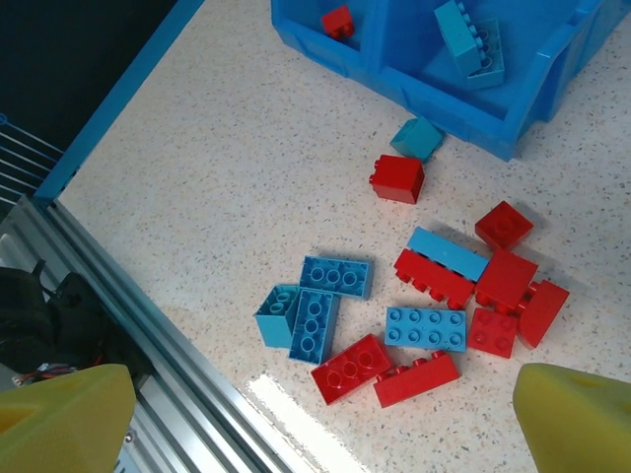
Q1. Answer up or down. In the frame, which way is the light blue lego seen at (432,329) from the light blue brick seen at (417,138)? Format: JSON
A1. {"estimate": "down"}

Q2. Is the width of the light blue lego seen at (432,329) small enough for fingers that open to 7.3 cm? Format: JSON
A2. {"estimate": true}

